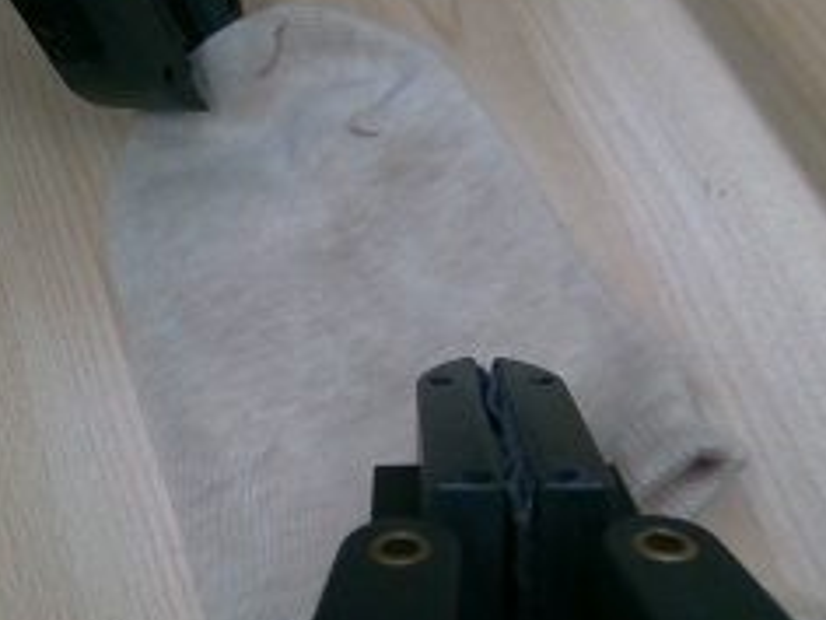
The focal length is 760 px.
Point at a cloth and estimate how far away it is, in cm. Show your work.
Position in the image: (341, 246)
Endpoints: (134, 376), (566, 233)
Size in pixels = √((566 − 134)² + (376 − 233)²) = 455 px
Actual size ≈ 8.4 cm
Distance from the camera = focal length × actual size ÷ size in pixels = 760 × 8.4 ÷ 455 = 14.0 cm
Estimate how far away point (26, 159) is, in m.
0.160
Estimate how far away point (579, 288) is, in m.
0.128
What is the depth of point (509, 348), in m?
0.122
